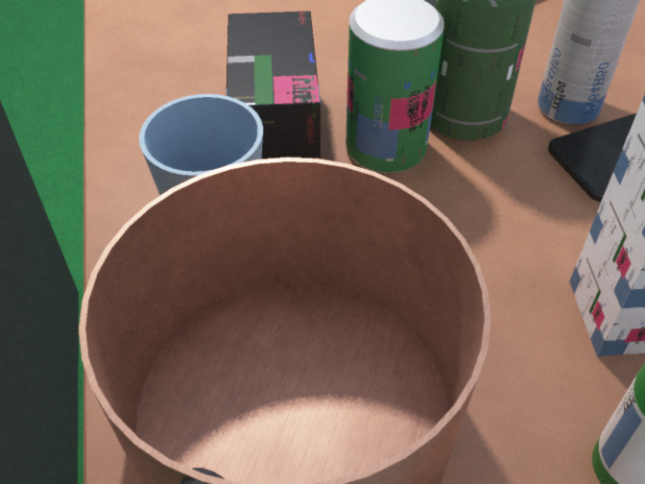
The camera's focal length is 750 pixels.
The depth of the box at (276, 79) is 54.9 cm.
The distance from the camera to the pot at (286, 329) comes out to 49.0 cm.
Looking through the camera, the can at (392, 83) is about 52.2 cm away.
